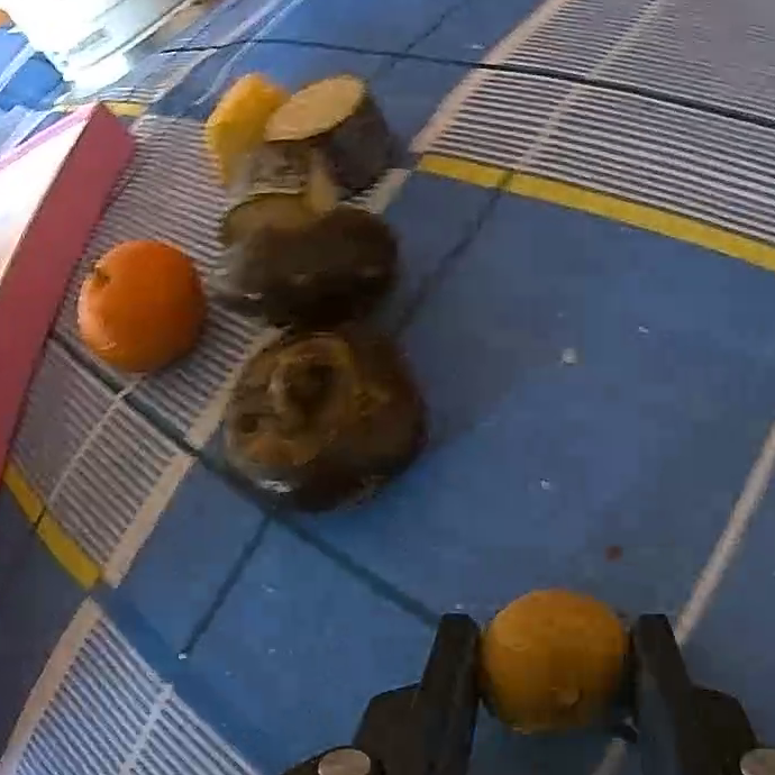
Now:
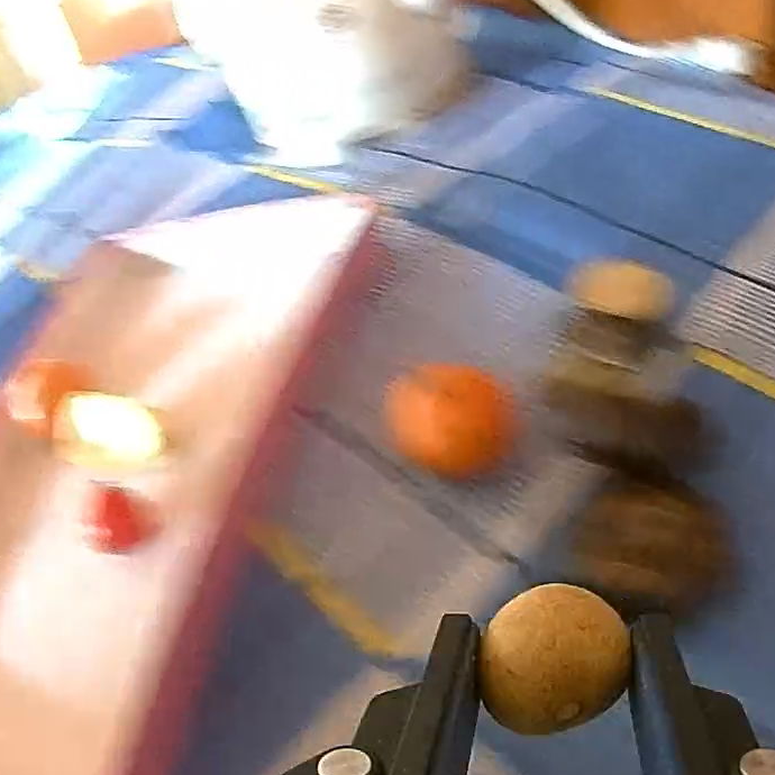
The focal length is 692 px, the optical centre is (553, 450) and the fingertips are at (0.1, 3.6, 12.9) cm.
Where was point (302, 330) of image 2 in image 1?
[35, 256]
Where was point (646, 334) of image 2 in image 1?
[332, 152]
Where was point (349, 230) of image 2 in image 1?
[80, 139]
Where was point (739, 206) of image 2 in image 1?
[512, 0]
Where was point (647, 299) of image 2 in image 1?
[326, 111]
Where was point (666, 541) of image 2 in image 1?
[320, 396]
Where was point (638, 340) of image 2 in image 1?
[304, 160]
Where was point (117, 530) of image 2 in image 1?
out of view
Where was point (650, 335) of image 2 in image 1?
[361, 154]
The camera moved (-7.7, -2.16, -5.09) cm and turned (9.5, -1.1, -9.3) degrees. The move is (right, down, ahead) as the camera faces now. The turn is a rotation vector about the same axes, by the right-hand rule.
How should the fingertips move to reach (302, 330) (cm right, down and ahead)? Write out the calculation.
In image 1: (35, 256)
Lens distortion: too large to triangulate
Depth by eye ≈ 25.6 cm
Right of the camera ≈ -9.8 cm
Down from the camera ≈ -4.7 cm
From the fingertips = (right, down, depth) - fingertips = (-9.8, -4.7, 25.6) - (0.1, 3.6, 12.9) = (-9.9, -8.3, 12.7) cm
Between the fingers? no
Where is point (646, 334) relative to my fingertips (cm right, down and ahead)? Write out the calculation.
In image 1: (332, 152)
Lens distortion: noticeable, but triangulation still works here
With the camera's turn undone = (332, 152) rotated by (-9.5, 1.1, 9.3) degrees = (398, 253)
Shift in x = 398 - 646 = -248 px
Pixels from centre = 398 - 553 = -155 px
Depth = (focal length * move right - pixels from centre * move ahead) / shift = (692 * (-7.7) - (-155) * (-5.09)) / (-248) = (-5328.4 - 788.95) / (-248) = -6117.35 / (-248) = 24.7 cm
Right of the camera = (x - centre x) * depth / focal length = (646 - 553) * 24.7 / 692 = 3.3 cm
Down from the camera = (y - centre y) * depth / focal length = (334 - 450) * 24.7 / 692 = -4.1 cm
From the fingertips = (right, down, depth) - fingertips = (3.3, -4.1, 24.7) - (0.1, 3.6, 12.9) = (3.2, -7.7, 11.8) cm
Between the fingers? no
